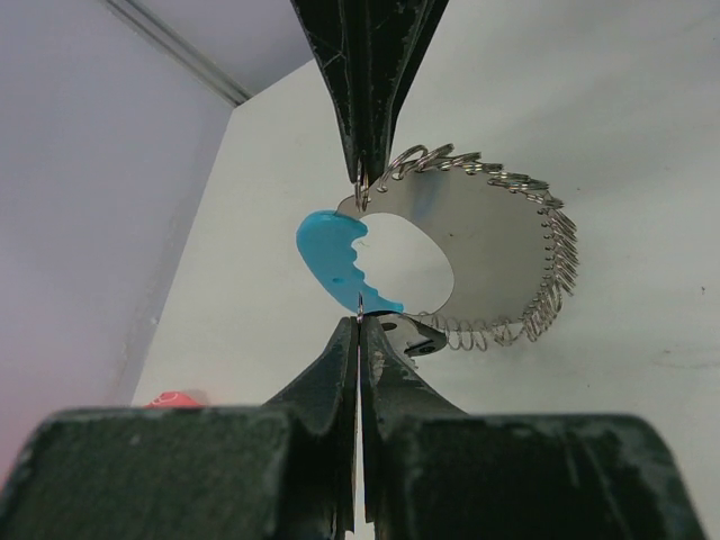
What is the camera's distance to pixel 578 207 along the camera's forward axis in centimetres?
30.6

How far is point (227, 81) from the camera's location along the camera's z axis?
82.1 cm

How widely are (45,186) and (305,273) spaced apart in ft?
1.31

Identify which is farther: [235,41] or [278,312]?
[235,41]

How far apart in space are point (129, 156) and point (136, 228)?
114 mm

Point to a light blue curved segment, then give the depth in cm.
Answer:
(327, 250), 19.8 cm

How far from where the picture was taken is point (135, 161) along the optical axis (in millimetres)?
688

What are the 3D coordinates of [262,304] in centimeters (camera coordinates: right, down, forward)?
(-11.8, 4.0, 50.0)

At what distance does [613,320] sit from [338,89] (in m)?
0.22

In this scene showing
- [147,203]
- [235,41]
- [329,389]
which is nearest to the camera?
[329,389]

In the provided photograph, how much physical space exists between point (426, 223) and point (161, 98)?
0.72m

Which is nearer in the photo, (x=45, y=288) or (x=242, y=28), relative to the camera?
(x=45, y=288)

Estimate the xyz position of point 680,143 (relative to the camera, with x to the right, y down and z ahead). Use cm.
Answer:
(20.2, -8.1, 28.0)

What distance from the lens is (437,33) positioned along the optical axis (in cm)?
50.2

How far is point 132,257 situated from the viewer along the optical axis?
26.12 inches

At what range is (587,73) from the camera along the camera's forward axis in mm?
348

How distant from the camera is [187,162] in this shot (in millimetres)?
759

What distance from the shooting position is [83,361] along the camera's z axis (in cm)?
59.4
